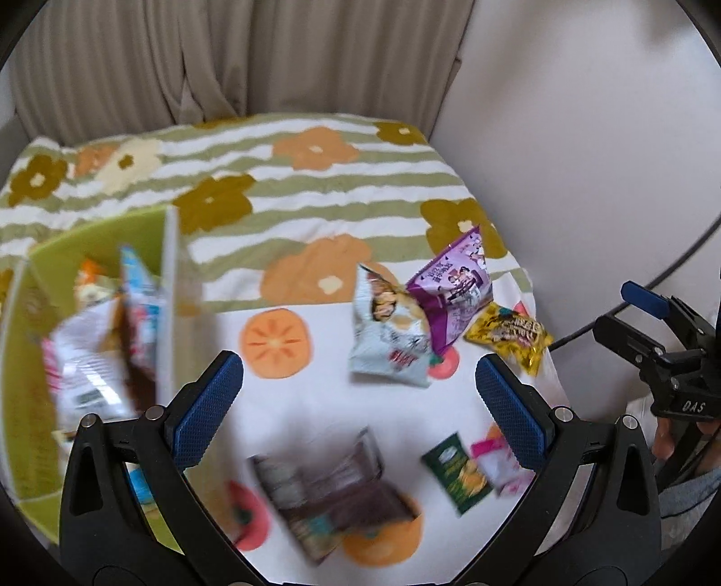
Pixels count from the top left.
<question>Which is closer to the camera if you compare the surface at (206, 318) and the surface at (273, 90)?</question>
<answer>The surface at (206, 318)</answer>
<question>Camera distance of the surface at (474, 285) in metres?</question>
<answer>0.295 m</answer>
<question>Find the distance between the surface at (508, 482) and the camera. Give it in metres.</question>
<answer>0.219 m</answer>
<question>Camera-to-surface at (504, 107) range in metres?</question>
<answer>0.806 m</answer>
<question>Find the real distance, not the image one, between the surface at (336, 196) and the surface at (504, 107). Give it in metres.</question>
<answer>0.755 m</answer>
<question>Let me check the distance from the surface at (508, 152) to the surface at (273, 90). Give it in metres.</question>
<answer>0.961 m</answer>
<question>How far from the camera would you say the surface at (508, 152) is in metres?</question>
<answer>0.841 m</answer>
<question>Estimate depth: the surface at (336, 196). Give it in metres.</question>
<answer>0.756 m</answer>
